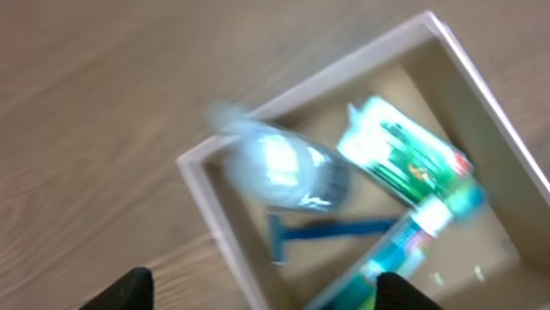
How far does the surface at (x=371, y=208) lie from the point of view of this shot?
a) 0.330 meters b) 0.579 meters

a

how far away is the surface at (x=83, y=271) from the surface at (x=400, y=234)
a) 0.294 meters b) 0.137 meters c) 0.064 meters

a

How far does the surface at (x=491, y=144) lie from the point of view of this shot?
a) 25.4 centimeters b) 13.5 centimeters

a

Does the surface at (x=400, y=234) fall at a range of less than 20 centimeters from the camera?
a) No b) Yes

a

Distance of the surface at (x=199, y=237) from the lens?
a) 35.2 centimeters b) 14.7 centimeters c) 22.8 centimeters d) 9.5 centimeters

a

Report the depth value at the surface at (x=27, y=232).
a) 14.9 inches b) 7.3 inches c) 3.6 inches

a

